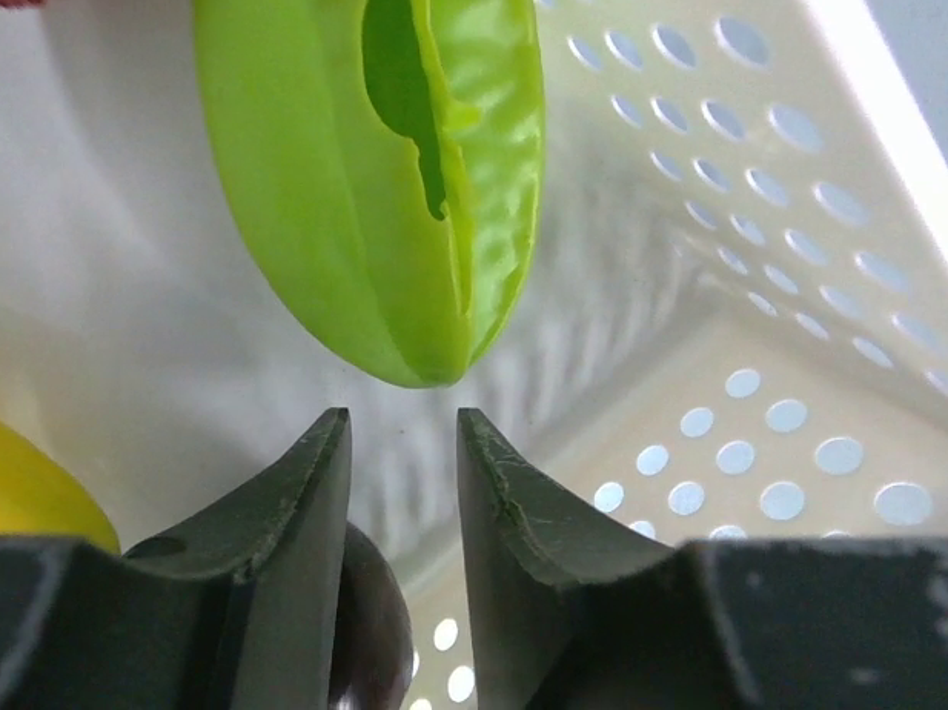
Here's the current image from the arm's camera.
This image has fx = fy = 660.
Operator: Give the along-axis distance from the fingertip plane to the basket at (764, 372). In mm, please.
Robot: 16 millimetres
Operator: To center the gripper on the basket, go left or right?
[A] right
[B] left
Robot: A
